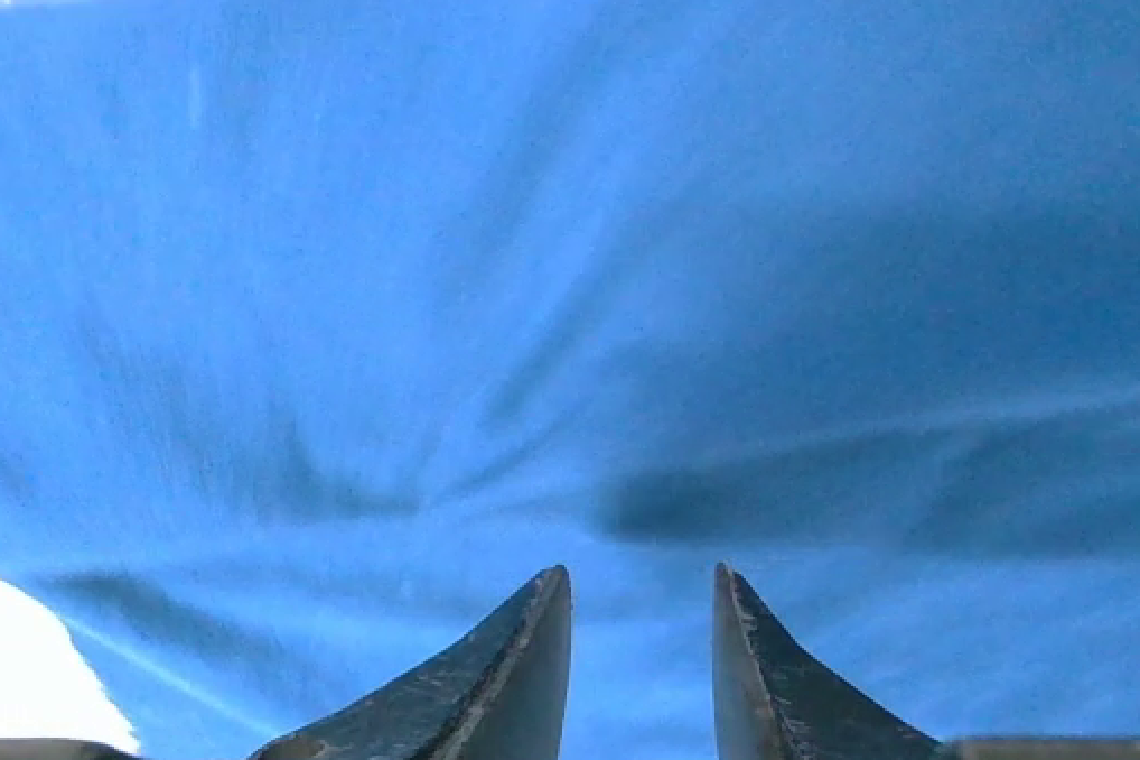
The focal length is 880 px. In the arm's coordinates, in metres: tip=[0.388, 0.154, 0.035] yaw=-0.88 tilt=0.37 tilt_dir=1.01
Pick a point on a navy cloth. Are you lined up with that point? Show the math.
Navy cloth: at (379, 285)
Going straight down, the gripper lands at: (655, 528)
Error right in the picture ≈ -0.046 m
Error up in the picture ≈ 0.047 m
Picture right, in the arm's axes = (cos(yaw), sin(yaw)) = (cos(-0.88), sin(-0.88)) = (0.637, -0.771)
Picture up, in the arm's axes = (-sin(yaw), cos(yaw)) = (0.771, 0.637)
Move = error right × picture right + error up × picture up = -0.046 × (0.637, -0.771) + 0.047 × (0.771, 0.637) = (0.007, 0.065) m
Goal = tip + move = (0.388, 0.154) + (0.007, 0.065) = (0.395, 0.219) m
Distance to move = √(0.007² + 0.065²) = 0.065 m
Lined up (within 0.02 m)? 0.065 ≥ 0.02, so no
